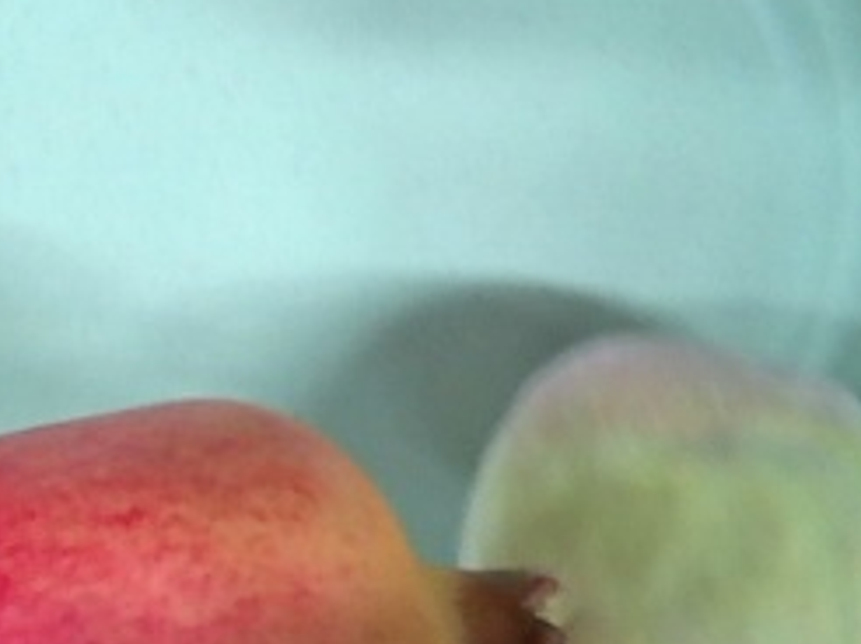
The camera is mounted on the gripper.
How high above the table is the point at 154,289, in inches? 0.0
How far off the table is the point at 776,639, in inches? 2.7
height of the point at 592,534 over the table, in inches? 2.2
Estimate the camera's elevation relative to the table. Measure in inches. 9.0
